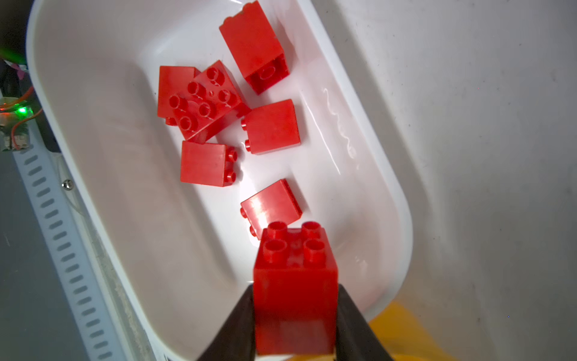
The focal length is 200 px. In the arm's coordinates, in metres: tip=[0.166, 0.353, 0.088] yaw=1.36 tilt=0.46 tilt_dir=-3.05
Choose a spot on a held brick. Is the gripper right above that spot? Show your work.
Held brick: at (293, 250)
Where the gripper would land: (290, 294)
Offset right in the picture ≈ 0.003 m
Offset up in the picture ≈ 0.022 m
Picture right, in the arm's axes = (cos(yaw), sin(yaw)) = (cos(1.36), sin(1.36)) = (0.209, 0.978)
Picture up, in the arm's axes = (-sin(yaw), cos(yaw)) = (-0.978, 0.209)
Move = offset right * picture right + offset up * picture up = 0.003 * (0.209, 0.978) + 0.022 * (-0.978, 0.209) = (-0.021, 0.008) m
New position = tip + move = (0.166, 0.353) + (-0.021, 0.008) = (0.145, 0.361) m
Distance to move = sqrt((-0.021)^2 + 0.008^2) = 0.022 m
Lined up (within 0.02 m)? 0.022 >= 0.02, so no
